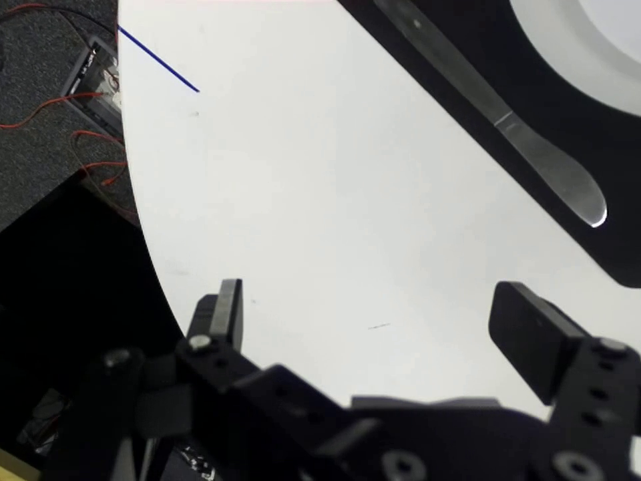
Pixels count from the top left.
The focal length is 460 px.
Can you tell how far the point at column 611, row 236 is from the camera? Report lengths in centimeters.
32.8
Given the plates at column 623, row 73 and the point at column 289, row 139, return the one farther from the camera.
point at column 289, row 139
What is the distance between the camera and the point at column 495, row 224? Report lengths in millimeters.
335
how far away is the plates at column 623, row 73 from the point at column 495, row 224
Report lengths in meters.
0.117
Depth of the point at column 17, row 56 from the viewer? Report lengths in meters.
1.083
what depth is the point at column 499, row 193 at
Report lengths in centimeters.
32.2
